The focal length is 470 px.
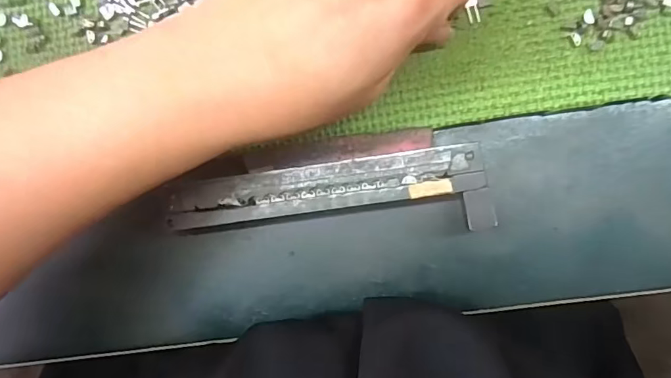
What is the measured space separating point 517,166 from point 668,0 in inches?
3.92

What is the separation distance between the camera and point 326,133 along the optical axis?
0.760 ft

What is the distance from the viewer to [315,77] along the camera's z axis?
0.162 m

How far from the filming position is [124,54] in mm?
158

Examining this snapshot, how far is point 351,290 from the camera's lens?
240 millimetres

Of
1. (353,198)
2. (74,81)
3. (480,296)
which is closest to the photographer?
(74,81)

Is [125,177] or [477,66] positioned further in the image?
[477,66]

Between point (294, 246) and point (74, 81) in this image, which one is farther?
point (294, 246)

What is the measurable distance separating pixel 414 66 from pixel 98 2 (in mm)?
162

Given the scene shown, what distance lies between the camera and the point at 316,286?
0.241 m

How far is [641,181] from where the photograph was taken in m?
0.228

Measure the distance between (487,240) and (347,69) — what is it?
0.120m

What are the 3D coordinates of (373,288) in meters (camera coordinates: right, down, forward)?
(0.019, 0.050, 0.239)

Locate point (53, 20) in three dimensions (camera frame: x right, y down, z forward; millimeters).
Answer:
(-145, -86, 244)

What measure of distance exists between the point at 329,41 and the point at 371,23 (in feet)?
0.050

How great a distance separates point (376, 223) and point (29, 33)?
0.202m

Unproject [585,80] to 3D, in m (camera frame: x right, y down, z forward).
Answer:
(0.117, -0.051, 0.220)

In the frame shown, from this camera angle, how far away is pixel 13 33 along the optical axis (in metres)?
0.244

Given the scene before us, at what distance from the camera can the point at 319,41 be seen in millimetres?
159

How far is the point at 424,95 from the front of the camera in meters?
0.227

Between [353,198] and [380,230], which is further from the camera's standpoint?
[380,230]

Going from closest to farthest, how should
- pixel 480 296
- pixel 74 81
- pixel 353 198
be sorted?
pixel 74 81 < pixel 353 198 < pixel 480 296

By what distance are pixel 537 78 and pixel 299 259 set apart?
0.477 ft
